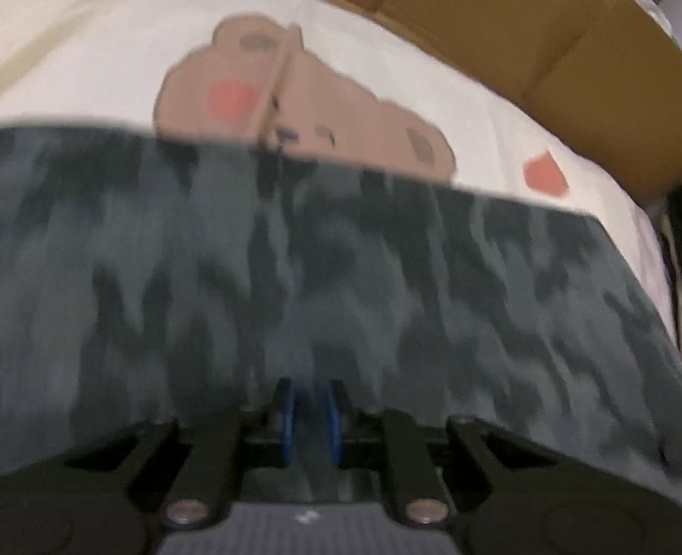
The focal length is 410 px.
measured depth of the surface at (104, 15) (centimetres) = 22.7
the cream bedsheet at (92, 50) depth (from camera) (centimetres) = 21.1
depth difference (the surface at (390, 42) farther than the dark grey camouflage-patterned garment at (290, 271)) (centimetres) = 17.9
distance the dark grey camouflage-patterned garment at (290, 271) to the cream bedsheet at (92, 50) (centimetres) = 22.3
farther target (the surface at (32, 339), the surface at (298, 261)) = surface at (298, 261)
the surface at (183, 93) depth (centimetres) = 21.7
